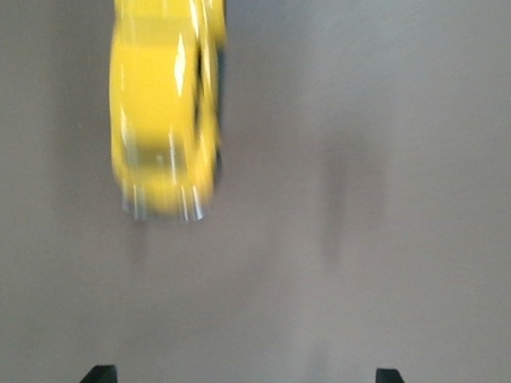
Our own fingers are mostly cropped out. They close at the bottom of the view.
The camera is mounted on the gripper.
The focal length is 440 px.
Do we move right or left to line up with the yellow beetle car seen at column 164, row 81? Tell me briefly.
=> Left, no doubt.
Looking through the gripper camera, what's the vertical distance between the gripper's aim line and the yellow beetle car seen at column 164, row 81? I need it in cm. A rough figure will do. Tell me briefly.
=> Approximately 11 centimeters up.
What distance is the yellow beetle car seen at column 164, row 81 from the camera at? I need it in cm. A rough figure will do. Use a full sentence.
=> The yellow beetle car seen at column 164, row 81 sits about 16 centimeters away.
